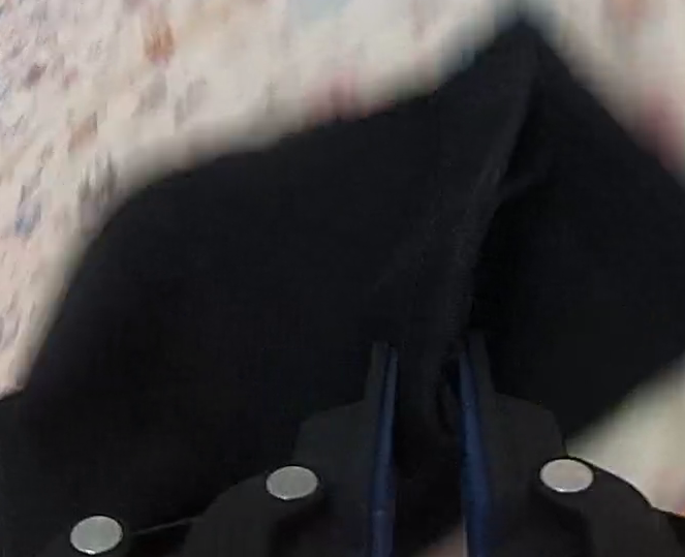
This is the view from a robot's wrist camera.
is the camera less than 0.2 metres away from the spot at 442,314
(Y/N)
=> Y.
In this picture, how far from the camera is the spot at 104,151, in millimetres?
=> 390 millimetres.
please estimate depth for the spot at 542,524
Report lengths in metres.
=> 0.074 metres.
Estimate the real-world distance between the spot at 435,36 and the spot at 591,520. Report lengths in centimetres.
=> 22.1 centimetres.
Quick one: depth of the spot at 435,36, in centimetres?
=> 24.8 centimetres.
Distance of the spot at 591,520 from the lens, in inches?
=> 2.7 inches.
